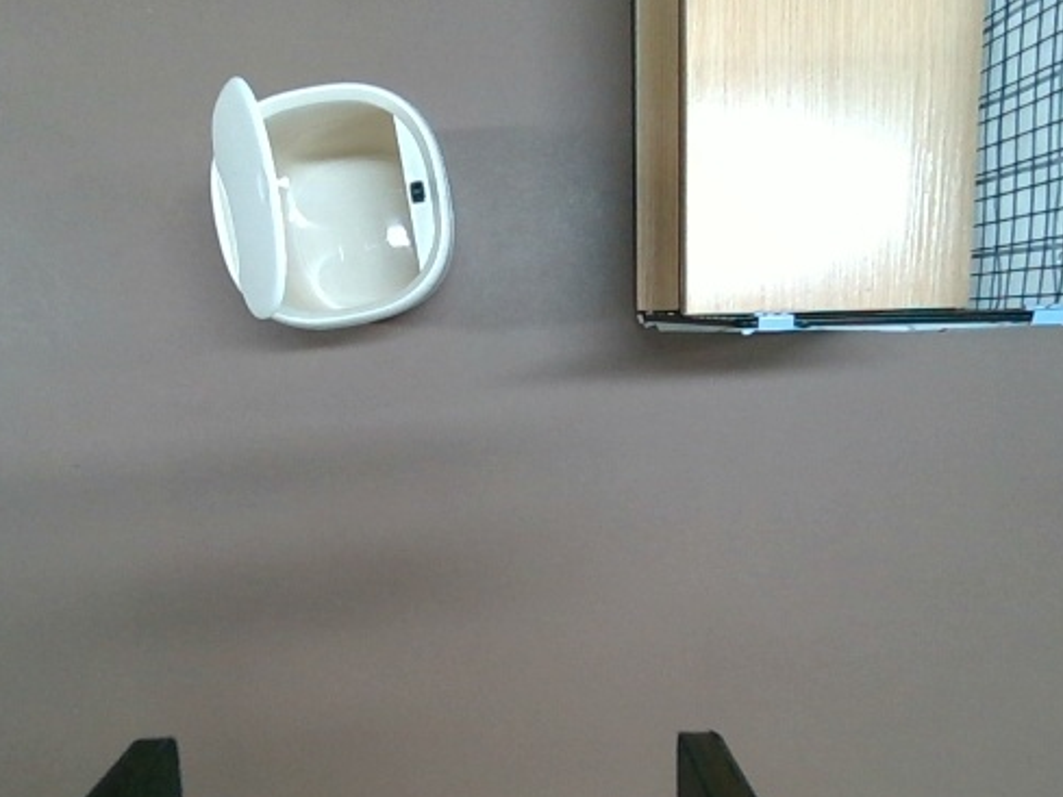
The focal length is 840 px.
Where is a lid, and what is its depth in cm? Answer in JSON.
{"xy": [251, 226], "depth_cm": 45.6}
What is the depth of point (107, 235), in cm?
60.0
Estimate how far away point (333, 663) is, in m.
0.649
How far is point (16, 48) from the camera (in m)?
0.580
